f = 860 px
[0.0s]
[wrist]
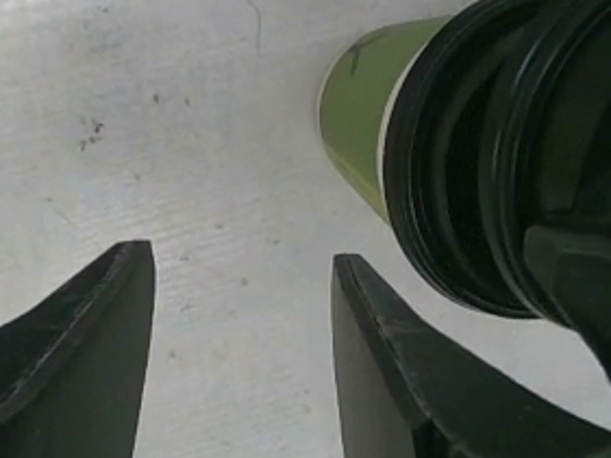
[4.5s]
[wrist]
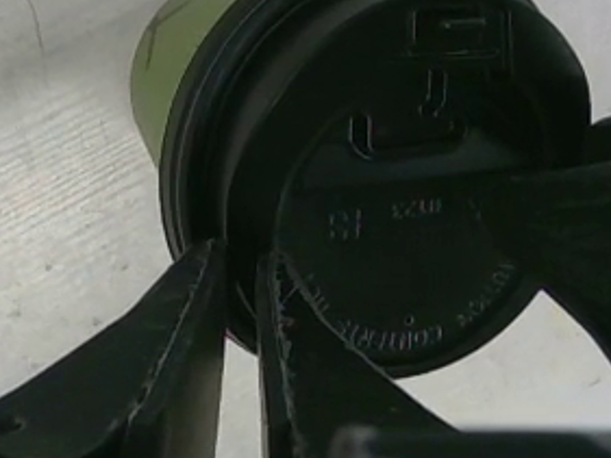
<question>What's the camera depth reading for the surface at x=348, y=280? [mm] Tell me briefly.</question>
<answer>164 millimetres from the camera.</answer>
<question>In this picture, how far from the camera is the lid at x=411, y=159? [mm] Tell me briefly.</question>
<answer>I'd say 160 millimetres.</answer>
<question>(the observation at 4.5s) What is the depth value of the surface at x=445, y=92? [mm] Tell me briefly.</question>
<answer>That's 156 millimetres.</answer>
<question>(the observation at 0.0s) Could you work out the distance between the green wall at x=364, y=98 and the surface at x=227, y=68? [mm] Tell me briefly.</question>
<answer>roughly 65 millimetres</answer>
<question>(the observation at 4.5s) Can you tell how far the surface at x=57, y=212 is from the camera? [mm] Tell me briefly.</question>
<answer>Somewhere near 260 millimetres.</answer>
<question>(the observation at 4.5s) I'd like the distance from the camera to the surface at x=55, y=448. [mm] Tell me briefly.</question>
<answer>About 66 millimetres.</answer>
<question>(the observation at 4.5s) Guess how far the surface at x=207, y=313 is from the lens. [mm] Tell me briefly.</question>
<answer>That's 125 millimetres.</answer>
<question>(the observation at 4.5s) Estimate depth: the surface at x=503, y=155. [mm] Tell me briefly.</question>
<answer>Roughly 167 millimetres from the viewpoint.</answer>
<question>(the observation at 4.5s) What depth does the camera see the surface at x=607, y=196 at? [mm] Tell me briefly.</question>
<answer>It's about 129 millimetres away.</answer>
